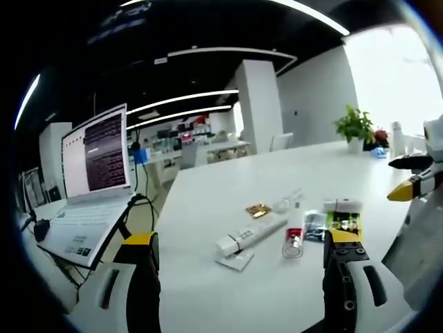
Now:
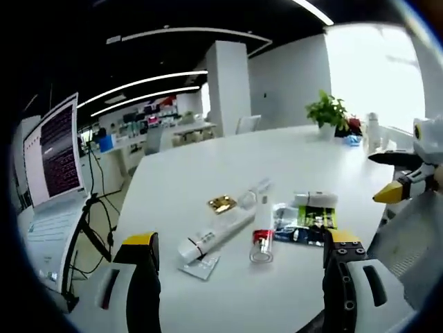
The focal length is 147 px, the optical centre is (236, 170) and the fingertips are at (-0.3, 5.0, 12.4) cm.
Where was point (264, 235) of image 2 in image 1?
[296, 232]
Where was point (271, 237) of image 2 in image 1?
[302, 235]
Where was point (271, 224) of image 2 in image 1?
[302, 226]
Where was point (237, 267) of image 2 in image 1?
[270, 261]
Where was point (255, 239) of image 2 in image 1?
[288, 237]
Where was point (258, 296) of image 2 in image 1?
[287, 286]
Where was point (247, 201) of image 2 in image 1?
[281, 208]
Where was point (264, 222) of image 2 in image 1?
[296, 223]
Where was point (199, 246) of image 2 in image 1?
[238, 242]
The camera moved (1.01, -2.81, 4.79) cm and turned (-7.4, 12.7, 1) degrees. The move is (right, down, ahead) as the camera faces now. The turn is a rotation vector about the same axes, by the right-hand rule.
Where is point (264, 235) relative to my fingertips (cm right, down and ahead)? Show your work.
Match in image 1: (296, 232)
Lens distortion: too large to triangulate
Depth by eye: about 23.3 cm
Right of the camera: about 4.8 cm
Down from the camera: about 11.1 cm
Offset = (right, down, depth) - fingertips = (4.8, 11.1, 23.3) - (-0.3, 5.0, 12.4) = (5.1, 6.1, 10.9) cm
Is that point where the fingertips would close? no
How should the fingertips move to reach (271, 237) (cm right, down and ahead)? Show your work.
Match in image 1: (302, 235)
Lens distortion: too large to triangulate
Depth by eye: about 23.3 cm
Right of the camera: about 6.2 cm
Down from the camera: about 11.7 cm
Offset = (right, down, depth) - fingertips = (6.2, 11.7, 23.3) - (-0.3, 5.0, 12.4) = (6.5, 6.7, 10.9) cm
Is that point where the fingertips would close? no
